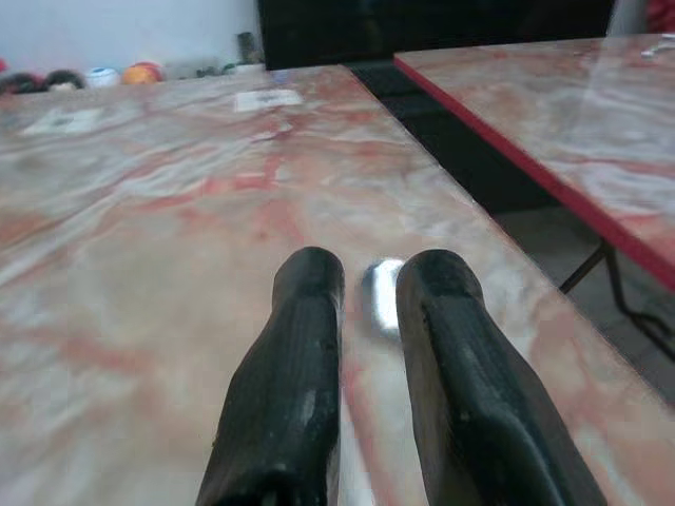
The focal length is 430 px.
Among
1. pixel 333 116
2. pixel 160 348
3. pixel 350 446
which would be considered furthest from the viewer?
pixel 333 116

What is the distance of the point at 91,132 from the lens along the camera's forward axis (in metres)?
0.56

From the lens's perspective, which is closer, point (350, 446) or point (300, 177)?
point (350, 446)

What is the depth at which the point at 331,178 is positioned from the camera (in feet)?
1.33

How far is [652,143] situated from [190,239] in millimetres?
443

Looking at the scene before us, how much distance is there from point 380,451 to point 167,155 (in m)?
0.41

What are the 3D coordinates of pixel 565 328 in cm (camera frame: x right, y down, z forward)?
(12.8, 4.2, 23.9)

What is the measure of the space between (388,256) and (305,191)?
123 mm

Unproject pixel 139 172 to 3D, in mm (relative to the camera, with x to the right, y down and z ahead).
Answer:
(-210, -86, 440)

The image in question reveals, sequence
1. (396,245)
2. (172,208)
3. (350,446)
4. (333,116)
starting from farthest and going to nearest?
(333,116)
(172,208)
(396,245)
(350,446)

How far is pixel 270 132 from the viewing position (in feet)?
1.70

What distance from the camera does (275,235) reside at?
1.079 ft

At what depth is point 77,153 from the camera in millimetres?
496

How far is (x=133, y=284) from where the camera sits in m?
0.29

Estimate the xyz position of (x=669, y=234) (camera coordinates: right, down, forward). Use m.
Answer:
(0.227, -0.014, 0.288)

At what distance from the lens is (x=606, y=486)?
0.555 ft

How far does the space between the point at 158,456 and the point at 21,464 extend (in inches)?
2.45

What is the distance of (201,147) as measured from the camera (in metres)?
0.49

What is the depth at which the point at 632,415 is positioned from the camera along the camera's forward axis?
0.635 feet

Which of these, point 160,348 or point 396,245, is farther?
point 396,245

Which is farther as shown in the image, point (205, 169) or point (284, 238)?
point (205, 169)

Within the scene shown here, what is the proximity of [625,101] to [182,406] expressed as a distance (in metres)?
0.59

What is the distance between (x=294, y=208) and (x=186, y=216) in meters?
0.09
